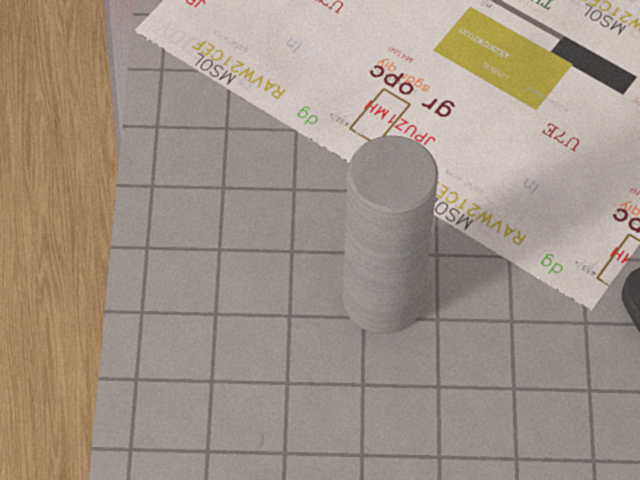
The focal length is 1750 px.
What depth does the camera see the point at (131, 317) at? Answer in a sentence. Answer: Seen from the camera, the point at (131, 317) lies at a depth of 62.4 cm.
Tell me the distance from the viewpoint to the cylinder at pixel (388, 232). Answer in a sentence. Answer: From where the picture was taken, the cylinder at pixel (388, 232) is about 55.8 cm away.
Between the point at (504, 233) and the point at (91, 197), which is nearer the lens? Answer in a sentence. Answer: Looking at the point at (91, 197) and the point at (504, 233), what sits nearer the lens is the point at (504, 233).
does the camera sit more than 150 cm from the point at (557, 228)
Write 1 for yes and 0 for no. Answer: 0
please estimate depth for the point at (400, 9)
Answer in a sentence. Answer: The point at (400, 9) is at a depth of 69.3 cm.
Say the depth of the point at (477, 81). Answer in a sentence. Answer: Judging by eye, the point at (477, 81) is 67.6 cm from the camera.
